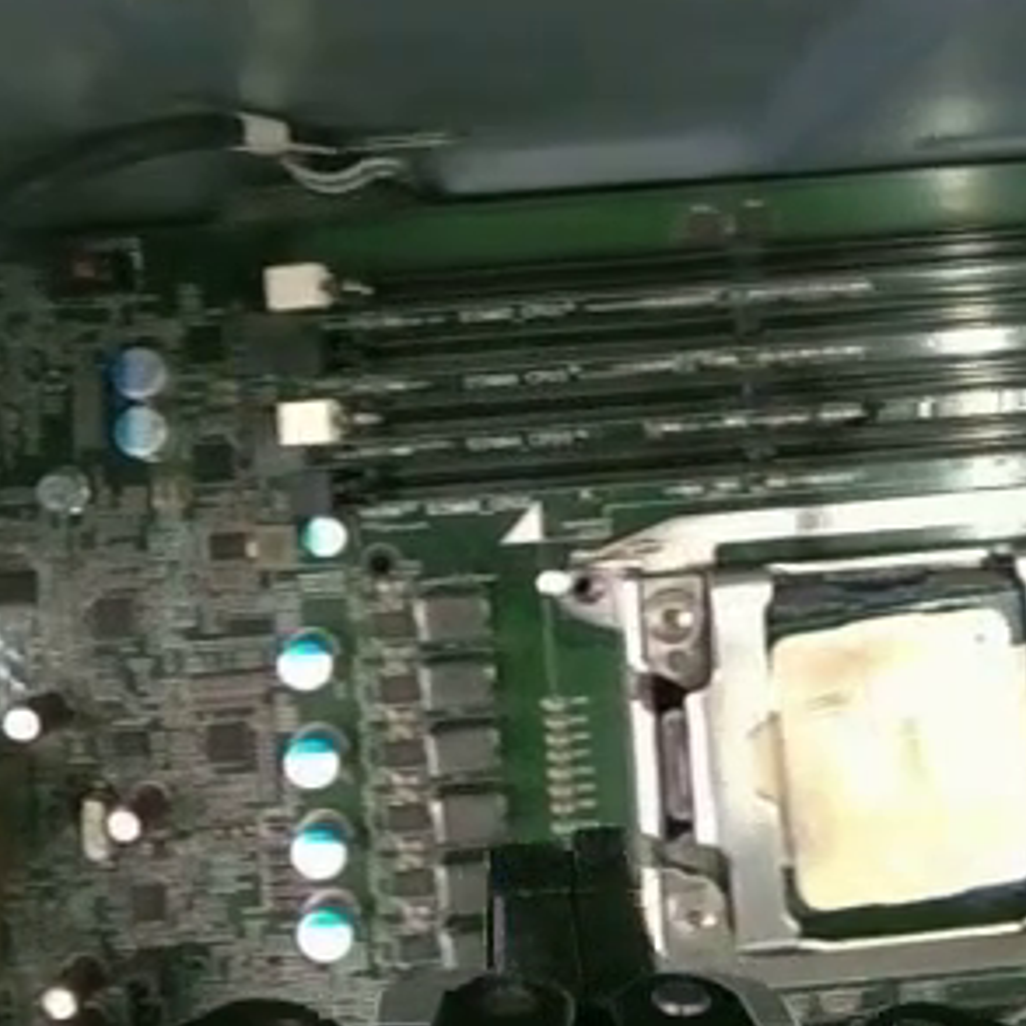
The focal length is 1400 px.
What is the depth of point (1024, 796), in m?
0.214
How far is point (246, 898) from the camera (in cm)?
21.8
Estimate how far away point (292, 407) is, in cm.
20.3
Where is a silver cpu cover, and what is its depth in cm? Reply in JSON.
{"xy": [894, 695], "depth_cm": 21.4}
